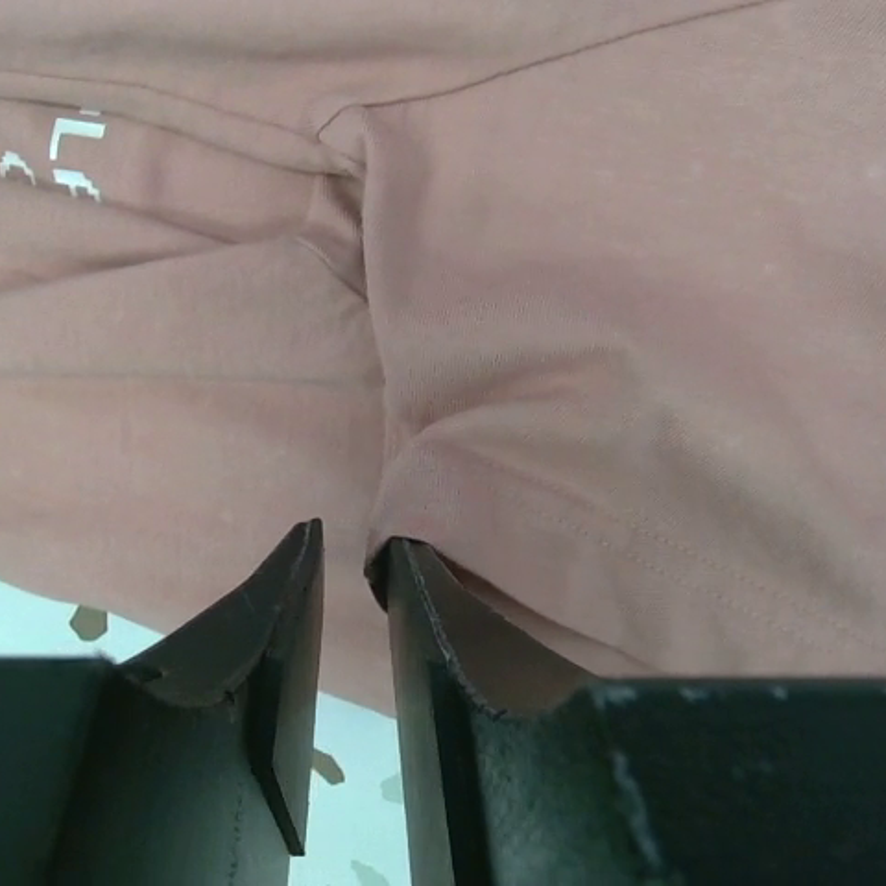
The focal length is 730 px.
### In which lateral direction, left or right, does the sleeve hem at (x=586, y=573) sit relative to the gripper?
right

